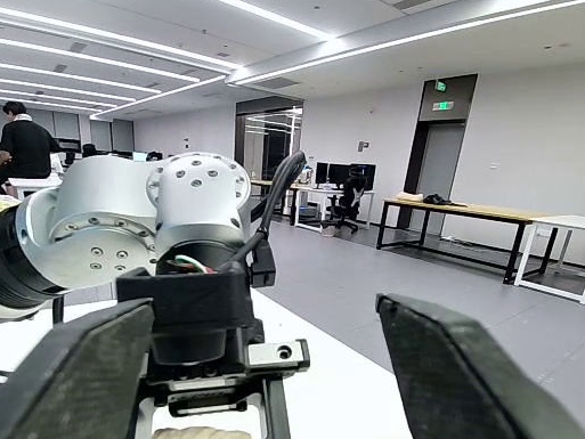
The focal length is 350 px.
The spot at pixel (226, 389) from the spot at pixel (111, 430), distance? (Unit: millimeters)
94 mm
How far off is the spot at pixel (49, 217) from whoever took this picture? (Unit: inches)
8.3 in
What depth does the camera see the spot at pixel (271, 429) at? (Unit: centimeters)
14.1 cm
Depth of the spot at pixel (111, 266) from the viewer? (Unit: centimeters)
21.6 cm
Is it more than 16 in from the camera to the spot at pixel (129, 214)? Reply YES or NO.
NO
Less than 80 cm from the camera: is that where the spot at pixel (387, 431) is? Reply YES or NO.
YES
